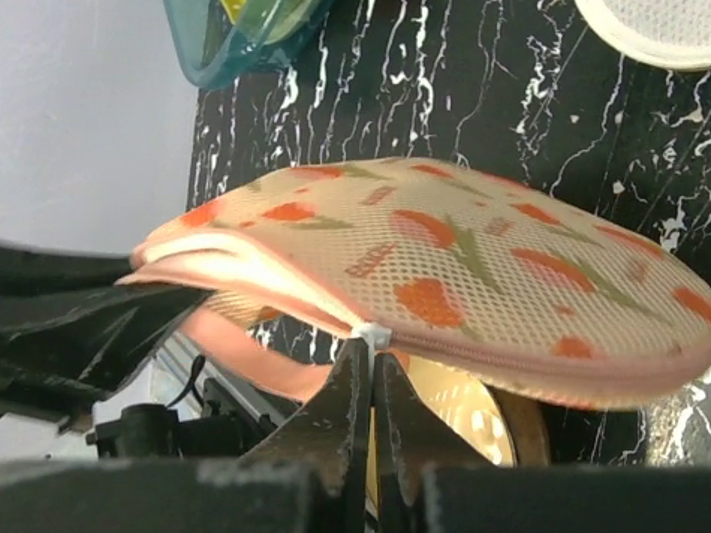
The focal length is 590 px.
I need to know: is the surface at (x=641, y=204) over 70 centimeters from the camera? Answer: Nope.
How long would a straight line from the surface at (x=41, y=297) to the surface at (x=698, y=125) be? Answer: Straight-line distance, the surface at (x=41, y=297) to the surface at (x=698, y=125): 31.0 centimeters.
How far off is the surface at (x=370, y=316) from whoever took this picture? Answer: In this image, the depth of the surface at (x=370, y=316) is roughly 15.5 centimeters.
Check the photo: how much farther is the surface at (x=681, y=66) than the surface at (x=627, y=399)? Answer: The surface at (x=681, y=66) is more remote from the camera than the surface at (x=627, y=399) by 10.8 centimeters.
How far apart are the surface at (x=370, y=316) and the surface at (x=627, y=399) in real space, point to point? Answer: A string stretched from the surface at (x=370, y=316) to the surface at (x=627, y=399) would measure 7.8 centimeters.
